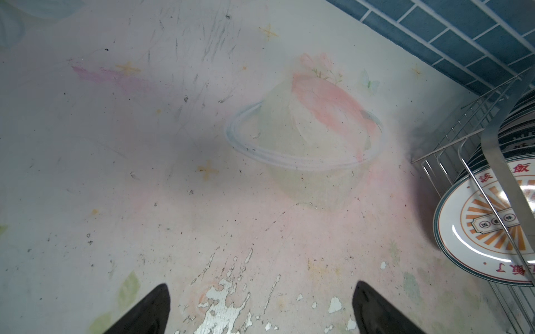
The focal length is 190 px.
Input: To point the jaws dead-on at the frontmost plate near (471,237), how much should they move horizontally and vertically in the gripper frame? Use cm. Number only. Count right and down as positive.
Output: [32.2, 10.7]
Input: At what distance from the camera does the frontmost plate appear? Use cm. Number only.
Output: 28.3
